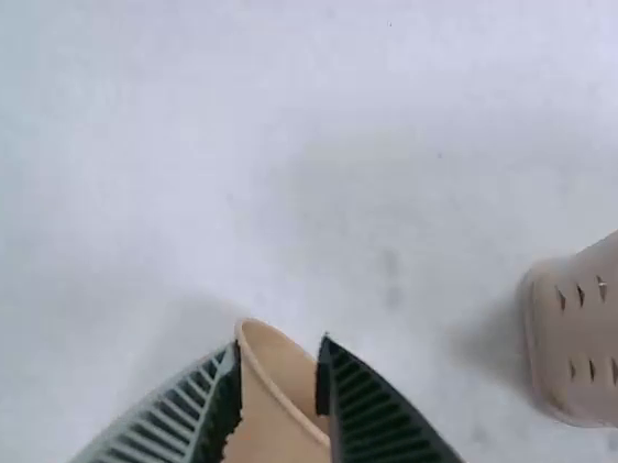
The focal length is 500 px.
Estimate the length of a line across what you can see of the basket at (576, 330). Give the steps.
Real size ≈ 7.0 cm
Edges: (570, 256), (570, 422)
Size in pixels = 422 - 256 = 166 px
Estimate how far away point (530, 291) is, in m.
0.22
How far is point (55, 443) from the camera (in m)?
0.25
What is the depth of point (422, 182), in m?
0.24
